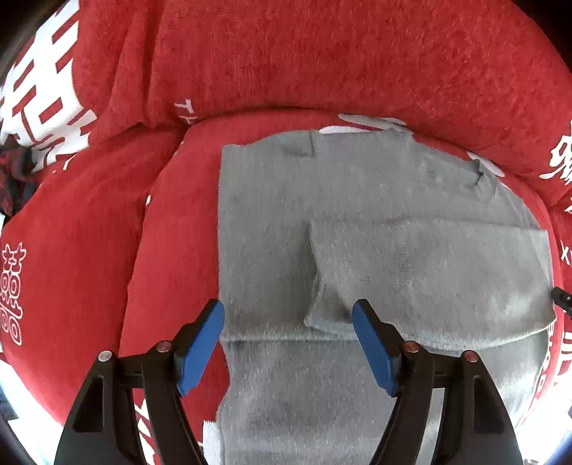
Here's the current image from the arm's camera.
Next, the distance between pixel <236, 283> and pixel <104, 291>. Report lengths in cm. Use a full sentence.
distance from pixel <236, 283> to pixel <104, 291> is roughly 16.3 cm
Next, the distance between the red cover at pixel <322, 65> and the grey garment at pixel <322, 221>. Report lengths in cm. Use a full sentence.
distance from the red cover at pixel <322, 65> to the grey garment at pixel <322, 221> is roughly 14.0 cm
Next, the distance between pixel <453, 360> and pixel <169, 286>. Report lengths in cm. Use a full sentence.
distance from pixel <453, 360> to pixel <169, 286> is roughly 19.7 cm
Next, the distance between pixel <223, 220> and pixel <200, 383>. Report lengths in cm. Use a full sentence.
distance from pixel <223, 220> to pixel <200, 383> is roughly 12.7 cm
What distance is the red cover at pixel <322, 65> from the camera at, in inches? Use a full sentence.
From the viewpoint of this photo, the red cover at pixel <322, 65> is 5.6 in away.
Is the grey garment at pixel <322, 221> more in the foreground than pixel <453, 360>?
no
